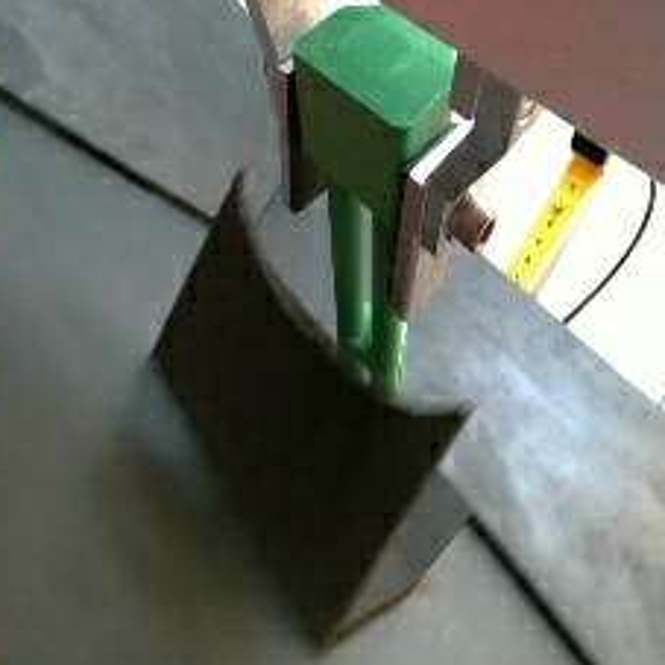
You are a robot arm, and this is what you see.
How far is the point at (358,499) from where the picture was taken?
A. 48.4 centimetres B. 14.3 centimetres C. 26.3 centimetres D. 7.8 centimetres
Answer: B
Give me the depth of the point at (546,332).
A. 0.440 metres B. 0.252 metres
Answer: A
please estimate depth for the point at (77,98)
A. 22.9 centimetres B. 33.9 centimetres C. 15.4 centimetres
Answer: B
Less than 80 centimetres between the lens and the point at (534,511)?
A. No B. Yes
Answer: B
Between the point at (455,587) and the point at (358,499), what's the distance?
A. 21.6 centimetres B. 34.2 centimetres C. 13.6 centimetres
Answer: C
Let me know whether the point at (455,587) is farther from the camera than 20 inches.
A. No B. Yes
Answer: A
